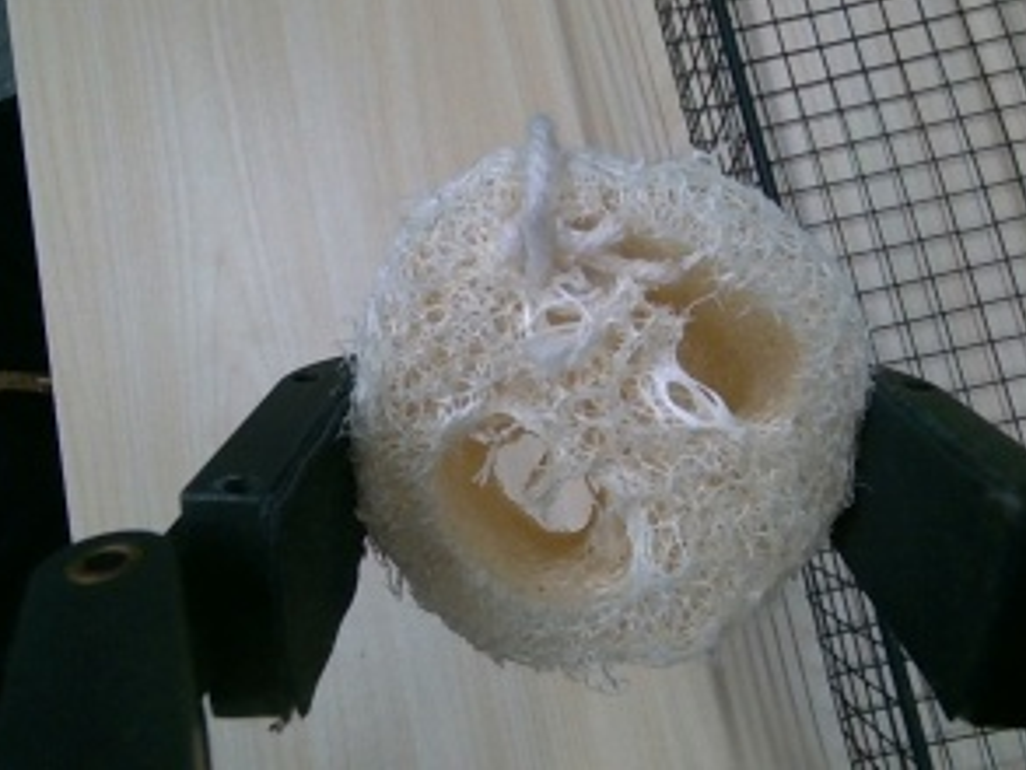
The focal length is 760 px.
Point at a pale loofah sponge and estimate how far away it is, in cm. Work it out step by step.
Pixel: (614, 348)
Opposite edges: (544, 665), (660, 167)
Size in pixels = sqrt((660 - 544)**2 + (665 - 167)**2) = 511 px
Physical size ~ 5.3 cm
Depth = focal length * physical size / size in pixels = 760 * 5.3 / 511 = 7.9 cm
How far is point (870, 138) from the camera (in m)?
0.265
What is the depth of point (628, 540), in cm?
7.5
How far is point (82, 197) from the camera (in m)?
0.285
